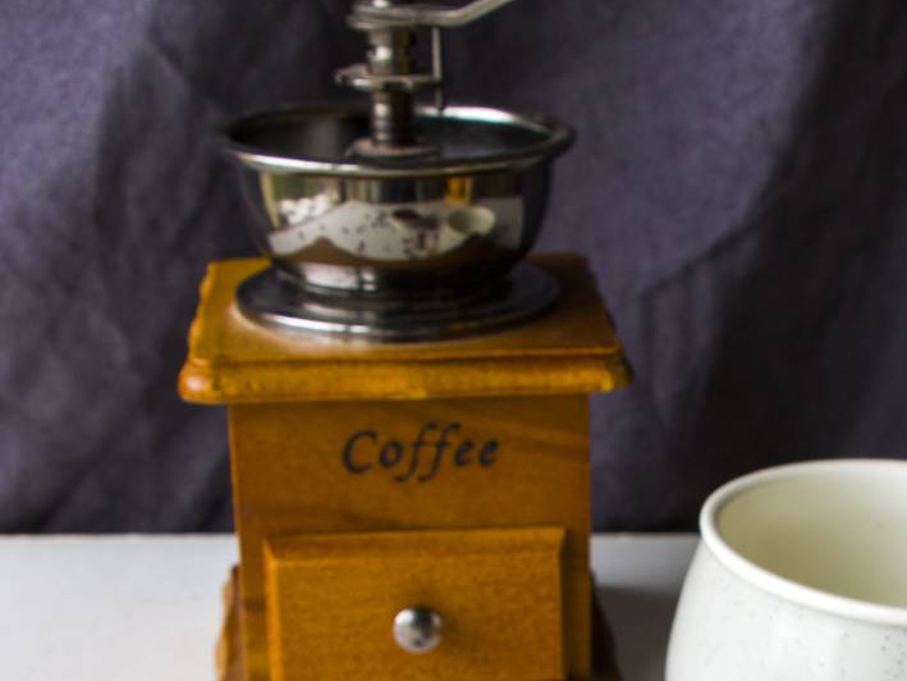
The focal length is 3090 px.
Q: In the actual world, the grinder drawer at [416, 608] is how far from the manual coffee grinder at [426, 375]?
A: 5.5 cm
